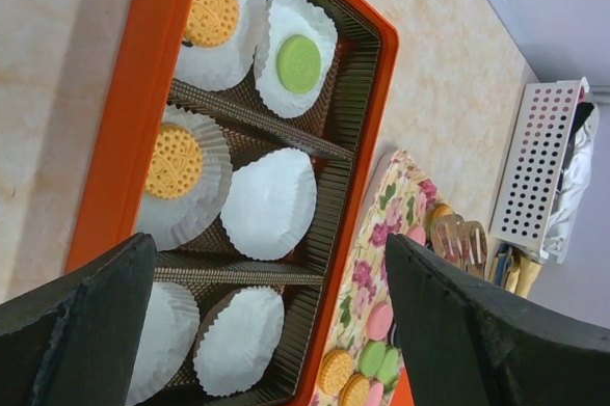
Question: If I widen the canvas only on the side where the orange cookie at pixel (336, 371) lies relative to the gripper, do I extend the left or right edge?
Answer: right

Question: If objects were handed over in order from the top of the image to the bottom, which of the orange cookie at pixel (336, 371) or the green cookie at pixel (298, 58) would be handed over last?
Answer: the orange cookie

